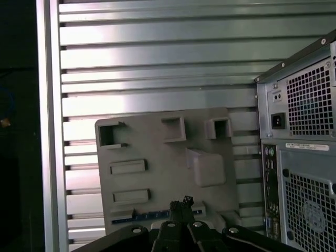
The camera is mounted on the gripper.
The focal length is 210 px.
**Depth reading at the tray located at <157, 157>? Reply in plain English.**
The tray located at <157, 157> appears at a camera distance of 33.2 centimeters.

**depth of the spot at <201, 44>
Reply in plain English.**
The photo places the spot at <201, 44> at a depth of 34.7 centimeters.

**How far apart are the tray located at <157, 157> and the spot at <132, 95> in real space, point to point? Reply in plain English.**
The direct distance between the tray located at <157, 157> and the spot at <132, 95> works out to 10.9 centimeters.

